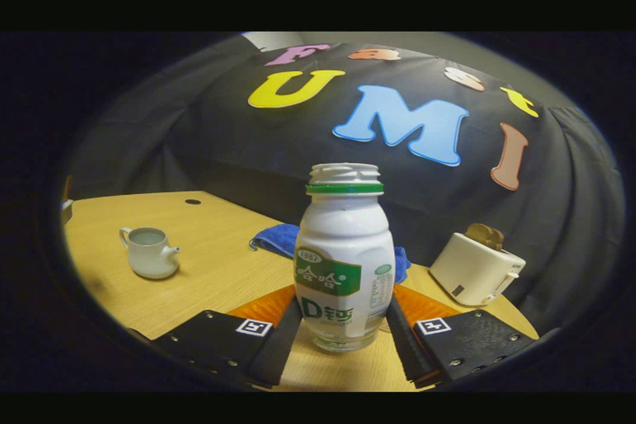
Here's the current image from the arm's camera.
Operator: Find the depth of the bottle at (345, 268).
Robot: 8.2 centimetres
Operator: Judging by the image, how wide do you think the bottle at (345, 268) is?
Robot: 5.4 centimetres
